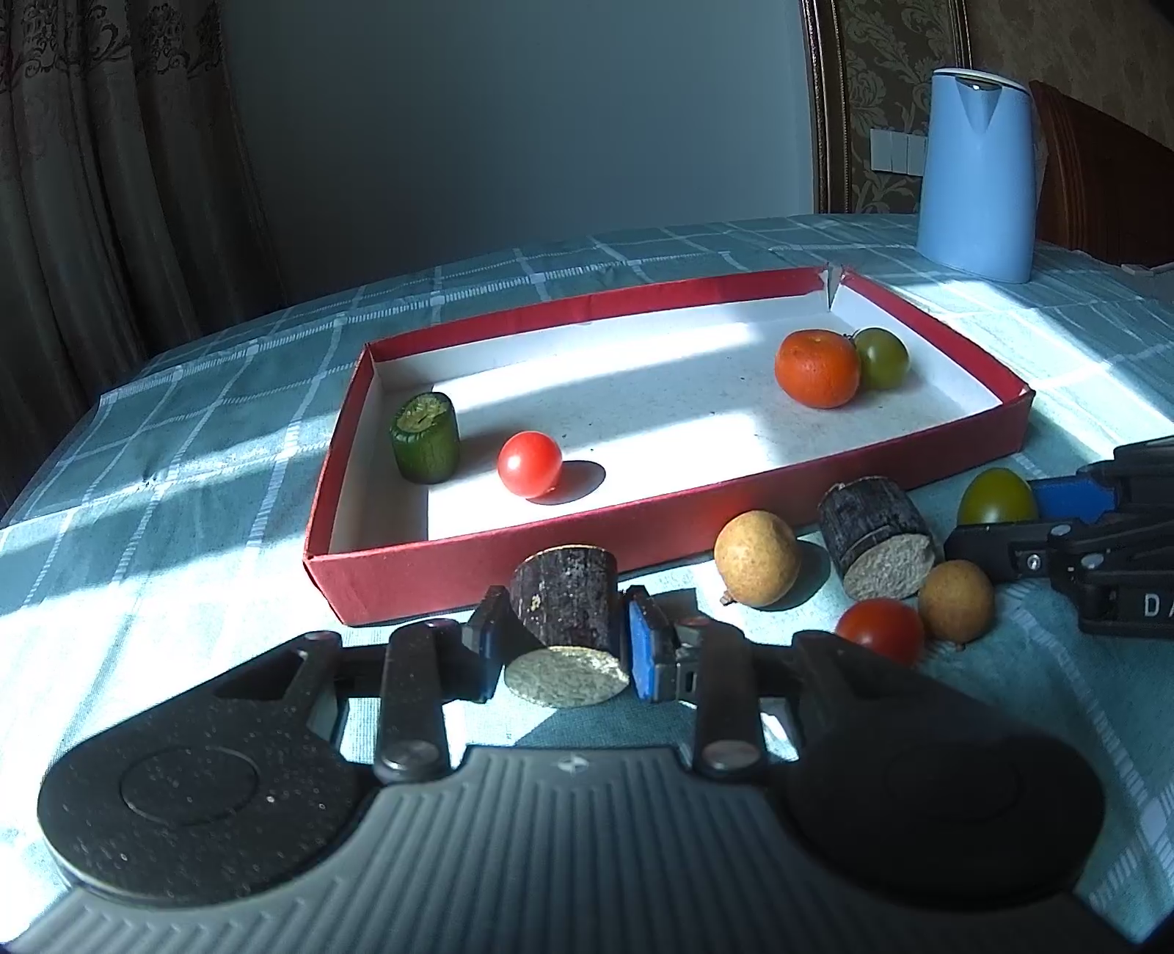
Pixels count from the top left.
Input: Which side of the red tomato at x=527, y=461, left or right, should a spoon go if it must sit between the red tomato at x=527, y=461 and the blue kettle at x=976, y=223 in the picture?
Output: right
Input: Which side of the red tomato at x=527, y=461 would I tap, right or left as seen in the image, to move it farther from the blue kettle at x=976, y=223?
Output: right
